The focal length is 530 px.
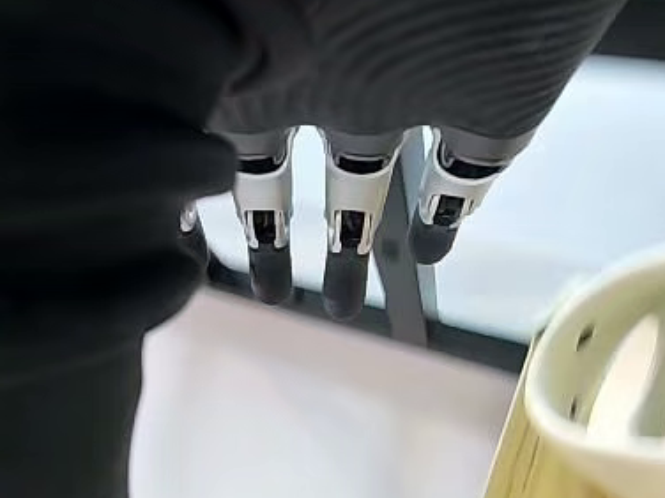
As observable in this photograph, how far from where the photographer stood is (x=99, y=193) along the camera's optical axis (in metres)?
0.048

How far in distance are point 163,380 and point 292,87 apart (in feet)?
1.332

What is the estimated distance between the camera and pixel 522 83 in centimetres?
7.7

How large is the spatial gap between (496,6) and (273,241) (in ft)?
0.322

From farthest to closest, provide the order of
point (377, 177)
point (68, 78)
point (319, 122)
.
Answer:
point (377, 177) > point (319, 122) > point (68, 78)

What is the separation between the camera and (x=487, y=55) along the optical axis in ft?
0.230

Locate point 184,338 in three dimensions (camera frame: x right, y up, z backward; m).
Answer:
(-0.125, -0.076, -0.442)

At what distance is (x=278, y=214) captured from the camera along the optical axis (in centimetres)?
14.4

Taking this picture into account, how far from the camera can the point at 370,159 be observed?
0.128 m

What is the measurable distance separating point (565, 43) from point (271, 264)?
0.345ft

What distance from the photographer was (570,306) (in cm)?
20.9

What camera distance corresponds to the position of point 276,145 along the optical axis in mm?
120

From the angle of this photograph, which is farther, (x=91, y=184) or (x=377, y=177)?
(x=377, y=177)

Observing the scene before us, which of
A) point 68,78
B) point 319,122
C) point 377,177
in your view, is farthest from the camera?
point 377,177

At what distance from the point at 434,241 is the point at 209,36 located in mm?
117

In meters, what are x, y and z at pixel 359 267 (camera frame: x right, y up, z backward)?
(0.008, -0.006, -0.161)

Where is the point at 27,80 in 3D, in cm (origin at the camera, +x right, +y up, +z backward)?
(-2.3, 1.3, -4.1)

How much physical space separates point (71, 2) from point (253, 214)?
104 mm

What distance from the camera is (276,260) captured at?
0.159m

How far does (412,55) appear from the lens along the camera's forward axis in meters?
0.068

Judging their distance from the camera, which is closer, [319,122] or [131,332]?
[131,332]

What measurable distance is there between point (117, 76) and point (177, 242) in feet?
0.062
